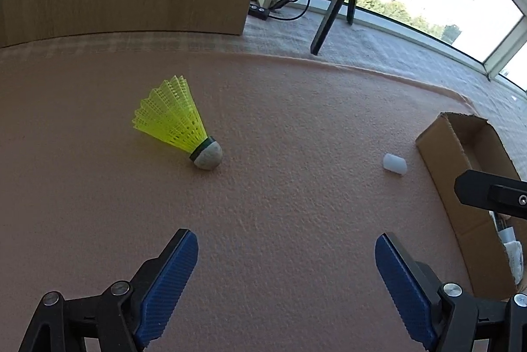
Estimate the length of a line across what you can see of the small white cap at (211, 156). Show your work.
True size ≈ 2.6 cm
Endpoints: (199, 168), (221, 147)
Apparent size = sqrt((221 - 199)^2 + (168 - 147)^2) = 30 px
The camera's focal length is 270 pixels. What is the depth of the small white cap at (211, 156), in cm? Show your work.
Distance from the camera = focal length * true size / apparent size = 270 * 2.6 / 30 = 23.4 cm
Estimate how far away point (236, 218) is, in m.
0.215
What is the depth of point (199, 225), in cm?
20.1
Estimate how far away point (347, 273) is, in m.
0.219
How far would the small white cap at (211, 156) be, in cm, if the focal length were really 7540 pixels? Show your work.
Distance from the camera = focal length * true size / apparent size = 7540 * 2.6 / 30 = 653.5 cm
